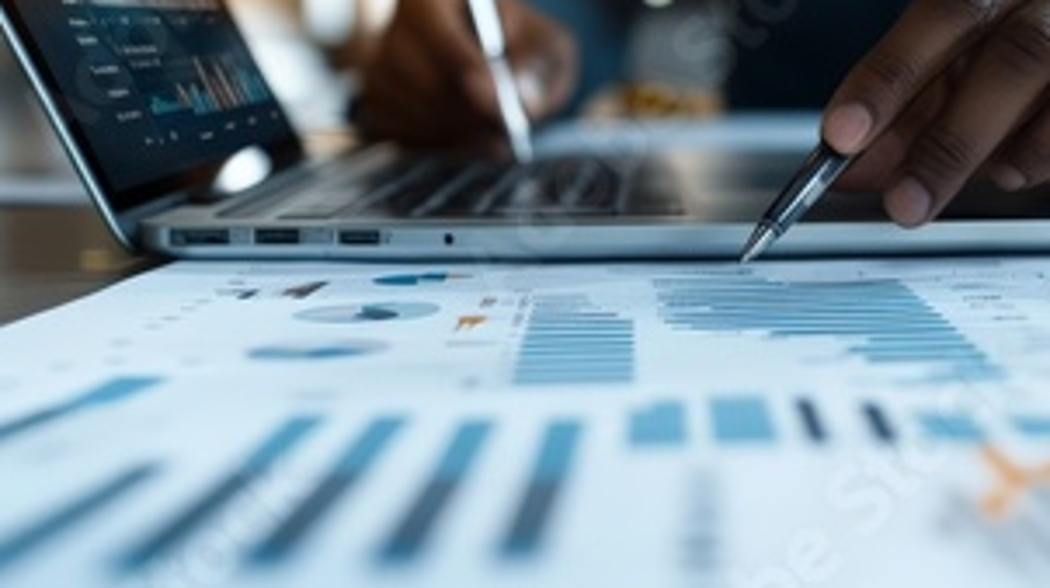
> distance the laptop keyboard at (488, 189) and the silver pen at (491, 33)
0.248m
> Which lies at a shorter distance from the camera: the silver pen at (491, 33) or the laptop keyboard?
the laptop keyboard
